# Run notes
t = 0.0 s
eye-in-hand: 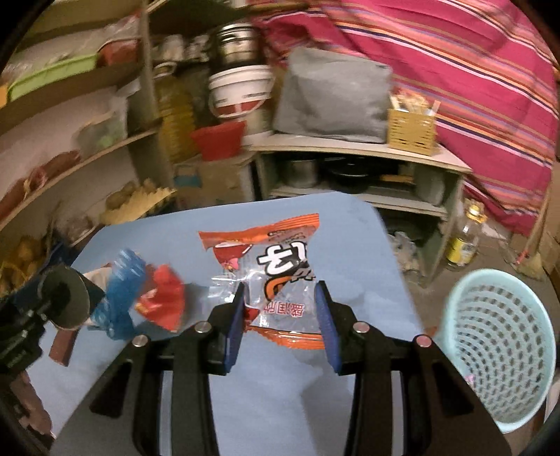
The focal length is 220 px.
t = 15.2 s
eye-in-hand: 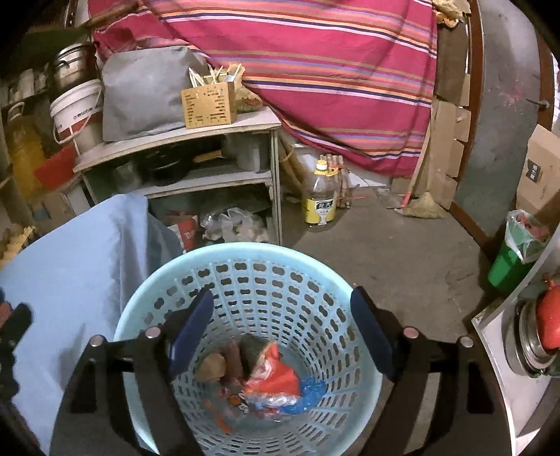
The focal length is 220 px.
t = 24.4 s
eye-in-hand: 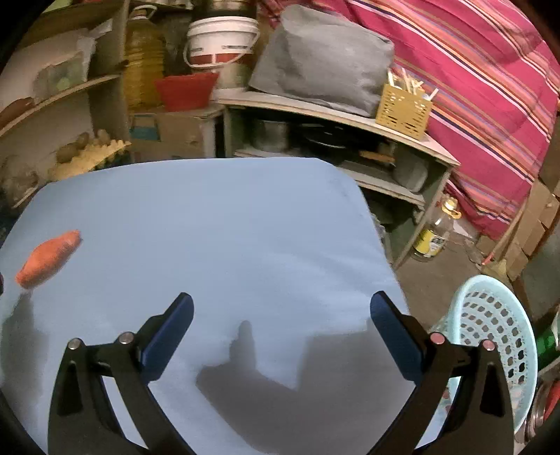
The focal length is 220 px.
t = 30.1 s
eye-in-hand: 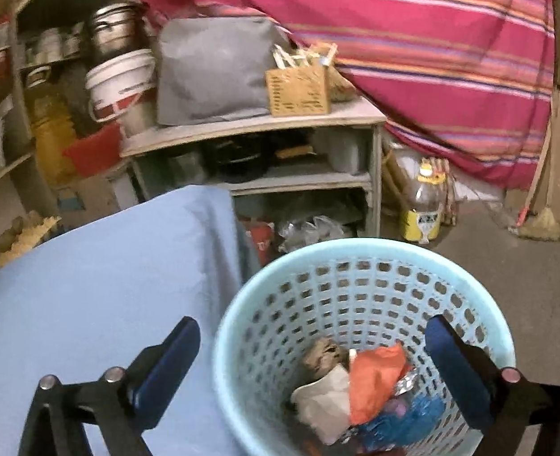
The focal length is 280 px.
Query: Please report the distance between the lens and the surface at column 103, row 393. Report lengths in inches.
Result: 2.2in
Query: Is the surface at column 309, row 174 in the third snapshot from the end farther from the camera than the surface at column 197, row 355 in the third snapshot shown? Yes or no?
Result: yes
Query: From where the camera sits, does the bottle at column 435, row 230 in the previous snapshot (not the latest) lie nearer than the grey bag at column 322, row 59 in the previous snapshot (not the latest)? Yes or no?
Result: no
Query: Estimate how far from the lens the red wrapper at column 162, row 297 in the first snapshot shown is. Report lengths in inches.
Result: 9.1in
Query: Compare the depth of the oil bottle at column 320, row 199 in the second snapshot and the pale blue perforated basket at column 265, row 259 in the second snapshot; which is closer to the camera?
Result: the pale blue perforated basket
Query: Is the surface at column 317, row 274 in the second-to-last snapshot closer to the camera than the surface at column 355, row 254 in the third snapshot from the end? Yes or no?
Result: yes
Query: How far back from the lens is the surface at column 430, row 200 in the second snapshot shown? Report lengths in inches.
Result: 42.8in
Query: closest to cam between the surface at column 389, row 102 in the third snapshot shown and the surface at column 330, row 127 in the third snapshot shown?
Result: the surface at column 389, row 102 in the third snapshot shown
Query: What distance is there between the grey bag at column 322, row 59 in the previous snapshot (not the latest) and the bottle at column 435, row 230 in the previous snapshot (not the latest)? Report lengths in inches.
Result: 33.4in
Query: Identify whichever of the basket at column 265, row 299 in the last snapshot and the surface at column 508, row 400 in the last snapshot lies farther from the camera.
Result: the basket at column 265, row 299 in the last snapshot
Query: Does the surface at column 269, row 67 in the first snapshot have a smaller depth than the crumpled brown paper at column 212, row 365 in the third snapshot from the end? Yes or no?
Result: no
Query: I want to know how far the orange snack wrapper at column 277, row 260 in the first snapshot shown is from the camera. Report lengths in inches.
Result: 4.3in
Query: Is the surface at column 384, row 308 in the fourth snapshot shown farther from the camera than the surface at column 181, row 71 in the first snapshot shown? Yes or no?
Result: no
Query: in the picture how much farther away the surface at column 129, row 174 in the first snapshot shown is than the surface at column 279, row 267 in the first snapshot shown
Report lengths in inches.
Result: 27.8in
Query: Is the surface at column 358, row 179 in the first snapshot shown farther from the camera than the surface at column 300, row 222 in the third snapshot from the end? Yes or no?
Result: no
